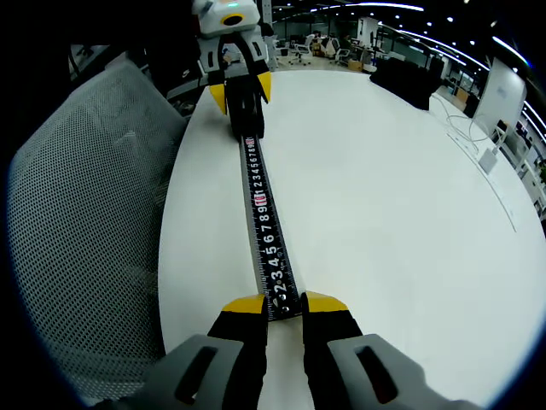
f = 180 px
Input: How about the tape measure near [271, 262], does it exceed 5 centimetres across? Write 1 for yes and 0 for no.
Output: 0
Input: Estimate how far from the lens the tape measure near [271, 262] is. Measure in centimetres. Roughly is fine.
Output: Somewhere near 14 centimetres.
